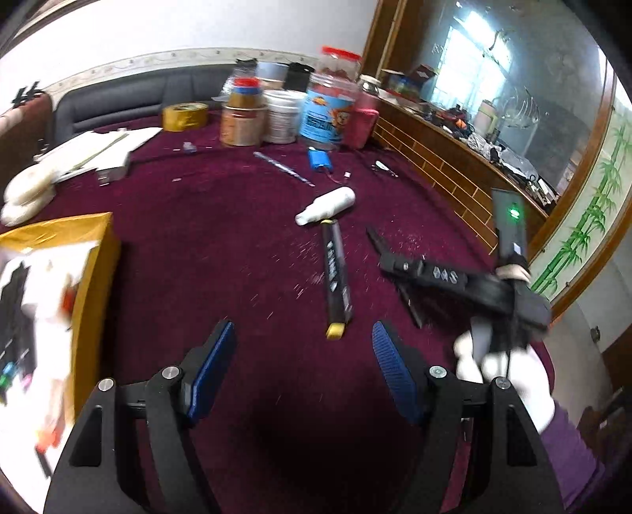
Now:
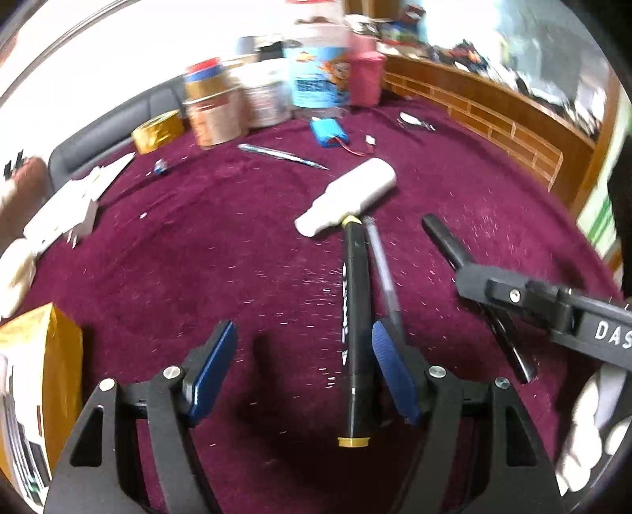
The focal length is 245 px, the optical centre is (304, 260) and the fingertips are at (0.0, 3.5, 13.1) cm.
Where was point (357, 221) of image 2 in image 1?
[329, 222]
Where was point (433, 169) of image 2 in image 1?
[385, 203]
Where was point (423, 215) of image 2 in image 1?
[367, 226]
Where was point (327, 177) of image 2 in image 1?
[313, 191]
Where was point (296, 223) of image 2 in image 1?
[295, 216]
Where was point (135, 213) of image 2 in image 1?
[168, 175]
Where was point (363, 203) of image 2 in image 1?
[333, 210]
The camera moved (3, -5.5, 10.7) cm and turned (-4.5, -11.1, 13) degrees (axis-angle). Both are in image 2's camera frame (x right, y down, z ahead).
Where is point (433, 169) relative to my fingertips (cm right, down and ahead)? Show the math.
Same point in image 1: (385, 203)
Lens distortion: too large to triangulate
Estimated depth ≈ 23.4 cm
Right of the camera ≈ 14.5 cm
Down from the camera ≈ -10.2 cm
Offset = (right, down, depth) - fingertips = (14.5, -10.2, 23.4) - (0.0, 3.5, 13.1) = (14.5, -13.7, 10.3) cm
Between the fingers? no
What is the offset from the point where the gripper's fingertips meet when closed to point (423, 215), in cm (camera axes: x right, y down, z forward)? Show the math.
Same point in image 1: (367, 226)
Lens distortion: too large to triangulate
Estimated depth ≈ 18.9 cm
Right of the camera ≈ 10.2 cm
Down from the camera ≈ -3.8 cm
Offset = (right, down, depth) - fingertips = (10.2, -3.8, 18.9) - (0.0, 3.5, 13.1) = (10.2, -7.3, 5.8) cm
Between the fingers? no
